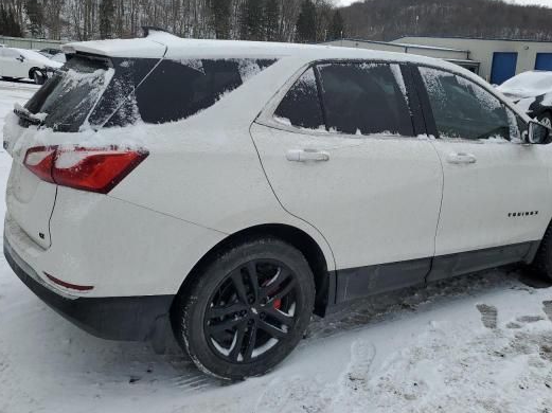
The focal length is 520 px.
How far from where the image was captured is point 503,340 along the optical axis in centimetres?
328

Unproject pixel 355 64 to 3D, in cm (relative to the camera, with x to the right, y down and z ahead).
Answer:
(47, -85, 304)

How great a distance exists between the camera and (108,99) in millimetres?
2354

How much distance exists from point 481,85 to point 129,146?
2.56 metres

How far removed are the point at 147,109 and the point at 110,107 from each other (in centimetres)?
16

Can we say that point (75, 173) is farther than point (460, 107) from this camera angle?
No

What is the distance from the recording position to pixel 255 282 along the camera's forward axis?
106 inches

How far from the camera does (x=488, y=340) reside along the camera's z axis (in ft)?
10.8

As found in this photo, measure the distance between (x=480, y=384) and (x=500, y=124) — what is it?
6.08ft

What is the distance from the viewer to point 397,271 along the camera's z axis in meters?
3.20

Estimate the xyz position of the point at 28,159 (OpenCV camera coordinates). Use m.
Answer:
(-1.16, -0.22, 2.48)

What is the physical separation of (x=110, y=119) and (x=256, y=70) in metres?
0.80

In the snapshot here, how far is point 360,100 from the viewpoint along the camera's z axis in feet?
9.83

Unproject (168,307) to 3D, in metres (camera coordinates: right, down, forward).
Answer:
(-0.51, 0.48, 2.52)

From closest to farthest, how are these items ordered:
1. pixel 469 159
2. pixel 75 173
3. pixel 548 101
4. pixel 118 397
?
pixel 75 173 < pixel 118 397 < pixel 469 159 < pixel 548 101

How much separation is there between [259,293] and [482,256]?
1.81 meters

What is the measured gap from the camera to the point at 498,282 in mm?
4287

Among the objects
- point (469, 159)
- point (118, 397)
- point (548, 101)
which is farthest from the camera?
point (548, 101)

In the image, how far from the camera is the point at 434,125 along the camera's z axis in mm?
3273

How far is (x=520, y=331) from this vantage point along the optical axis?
339 cm

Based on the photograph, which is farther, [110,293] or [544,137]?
[544,137]

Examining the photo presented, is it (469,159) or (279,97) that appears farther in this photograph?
(469,159)

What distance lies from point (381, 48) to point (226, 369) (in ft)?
139
